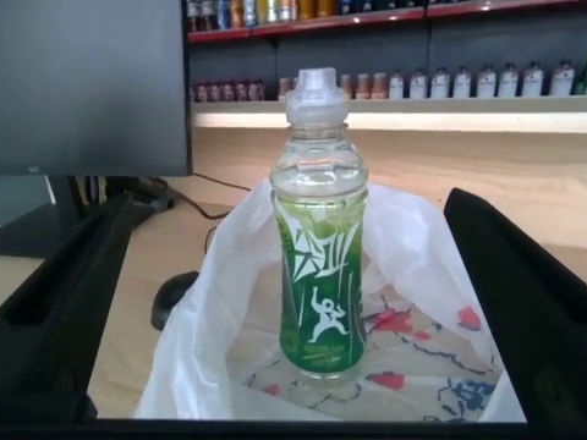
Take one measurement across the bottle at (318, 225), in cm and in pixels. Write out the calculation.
Actual span ≈ 21.6 cm
Edge pixels: (318, 69), (318, 379)
Span in pixels = 379 − 69 = 310 px
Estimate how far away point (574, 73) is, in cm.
162.0
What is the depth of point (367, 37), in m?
1.92
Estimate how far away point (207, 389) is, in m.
0.26
